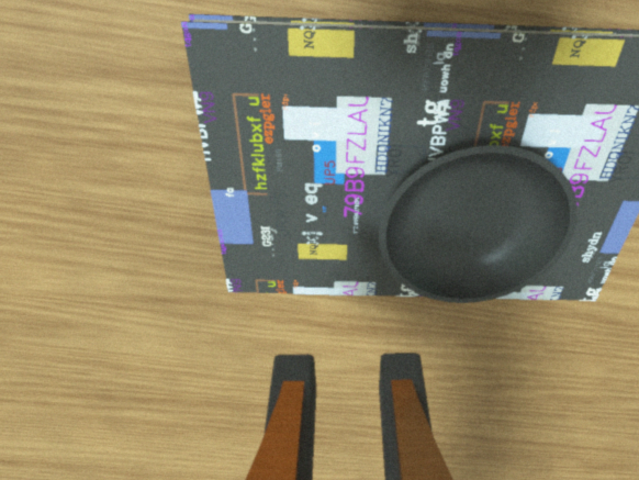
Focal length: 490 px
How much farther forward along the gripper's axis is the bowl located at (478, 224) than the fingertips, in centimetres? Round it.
Roughly 10 centimetres.
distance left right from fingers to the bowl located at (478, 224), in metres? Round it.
Right 0.06 metres.
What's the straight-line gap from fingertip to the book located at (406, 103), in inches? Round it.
Roughly 4 inches.
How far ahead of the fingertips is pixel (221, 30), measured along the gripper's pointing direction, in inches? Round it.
Roughly 4 inches.
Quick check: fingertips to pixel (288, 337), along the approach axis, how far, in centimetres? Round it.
Roughly 11 centimetres.
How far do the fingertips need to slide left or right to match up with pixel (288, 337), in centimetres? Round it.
Left 3 centimetres.
